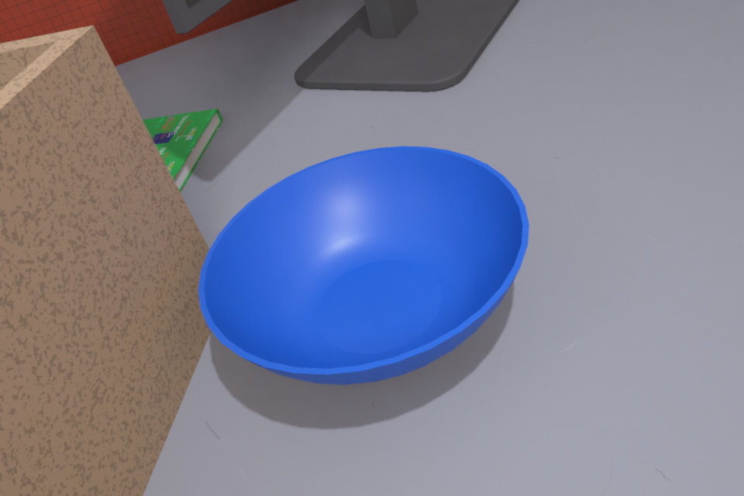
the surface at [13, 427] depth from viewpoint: 22.9 cm.
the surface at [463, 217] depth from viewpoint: 36.1 cm.
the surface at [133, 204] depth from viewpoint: 31.0 cm.
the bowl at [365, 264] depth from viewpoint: 37.9 cm.
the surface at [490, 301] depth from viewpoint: 27.0 cm.
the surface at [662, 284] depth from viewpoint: 32.2 cm.
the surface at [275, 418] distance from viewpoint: 31.4 cm.
